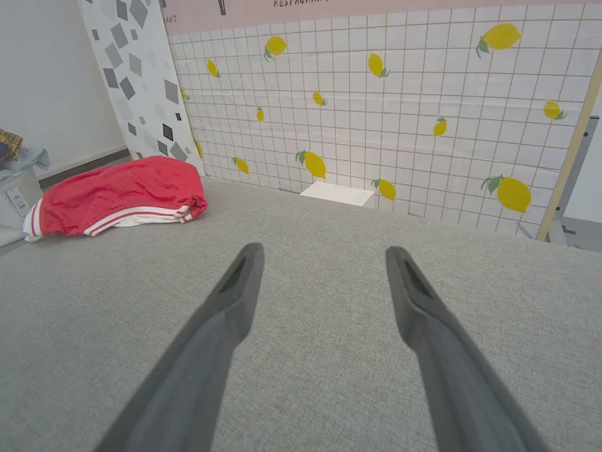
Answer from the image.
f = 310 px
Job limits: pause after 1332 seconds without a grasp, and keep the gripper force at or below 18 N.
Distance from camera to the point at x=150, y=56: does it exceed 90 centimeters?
yes
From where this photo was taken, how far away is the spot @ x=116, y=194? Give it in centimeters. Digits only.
46.9
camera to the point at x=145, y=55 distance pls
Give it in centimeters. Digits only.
121.8
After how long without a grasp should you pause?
1332 seconds
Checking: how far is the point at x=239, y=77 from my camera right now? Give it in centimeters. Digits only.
104.2
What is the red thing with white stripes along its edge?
It is a piece of red fabric that looks like a folded garment.
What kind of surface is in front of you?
It is a plain grey surface with a fine, fabric-like texture.
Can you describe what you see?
Two dark gripper fingers reach over a grey surface with a folded red cloth at the left, in front of white gridded panels decorated with yellow lemons.
